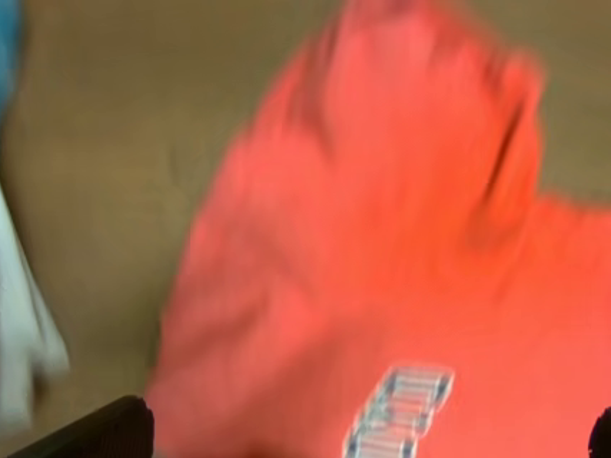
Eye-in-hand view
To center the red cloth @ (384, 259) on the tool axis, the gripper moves 0.2 inches right and 2.5 inches down.
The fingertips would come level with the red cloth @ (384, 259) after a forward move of 8.1 inches.
